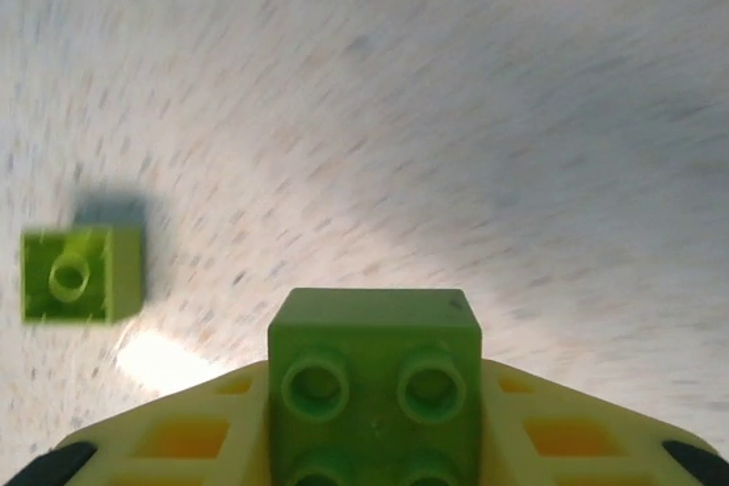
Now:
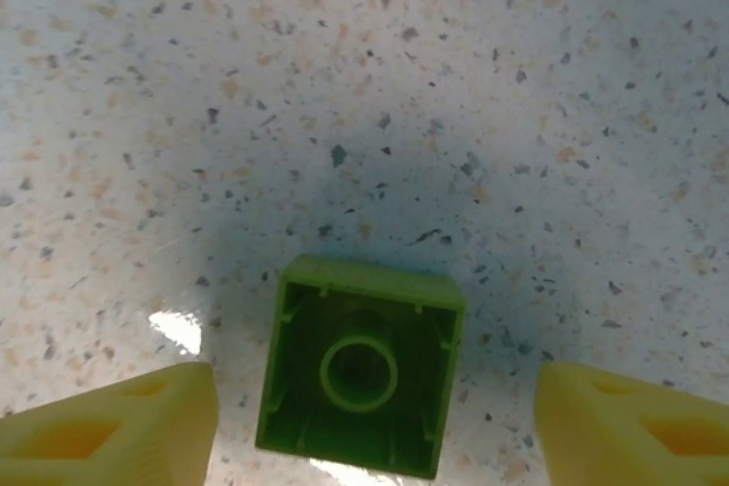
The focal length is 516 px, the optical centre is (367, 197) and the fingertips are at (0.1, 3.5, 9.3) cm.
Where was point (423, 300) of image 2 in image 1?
[89, 235]
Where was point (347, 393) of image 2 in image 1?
[67, 292]
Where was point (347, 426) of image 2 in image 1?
[70, 311]
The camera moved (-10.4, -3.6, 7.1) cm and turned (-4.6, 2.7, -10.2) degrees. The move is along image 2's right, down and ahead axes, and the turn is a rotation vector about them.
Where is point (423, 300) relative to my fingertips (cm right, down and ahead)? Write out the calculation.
Same point in image 1: (89, 235)
Lens distortion: small
Without the rotation = (89, 235) rotated by (4.6, -2.7, 10.2) degrees = (58, 141)
Parallax in x = 58 - 423 = -365 px
Pixels from centre = 58 - 367 = -309 px
Depth = (focal length · move right - pixels from centre · move ahead) / parallax = (516 · (-10.4) - (-309) · 7.1) / (-365) = (-5366.4 - (-2193.9)) / (-365) = -3172.5 / (-365) = 8.7 cm
Right of the camera = (x - centre x) · depth / focal length = (423 - 367) · 8.7 / 516 = 0.9 cm
Down from the camera = (y - centre y) · depth / focal length = (300 - 197) · 8.7 / 516 = 1.7 cm
From the fingertips = (right, down, depth) - fingertips = (0.9, 1.7, 8.7) - (0.1, 3.5, 9.3) = (0.8, -1.8, -0.6) cm
Between the fingers? maybe
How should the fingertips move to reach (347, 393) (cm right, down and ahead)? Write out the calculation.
Same point in image 1: (67, 292)
Lens distortion: small
Without the rotation = (67, 292) rotated by (4.6, -2.7, 10.2) degrees = (27, 194)
Parallax in x = 27 - 347 = -320 px
Pixels from centre = 27 - 367 = -340 px
Depth = (focal length · move right - pixels from centre · move ahead) / parallax = (516 · (-10.4) - (-340) · 7.1) / (-320) = (-5366.4 - (-2414)) / (-320) = -2952.4 / (-320) = 9.2 cm
Right of the camera = (x - centre x) · depth / focal length = (347 - 367) · 9.2 / 516 = -0.4 cm
Down from the camera = (y - centre y) · depth / focal length = (393 - 197) · 9.2 / 516 = 3.5 cm
From the fingertips = (right, down, depth) - fingertips = (-0.4, 3.5, 9.2) - (0.1, 3.5, 9.3) = (-0.5, 0.0, -0.1) cm
Between the fingers? yes
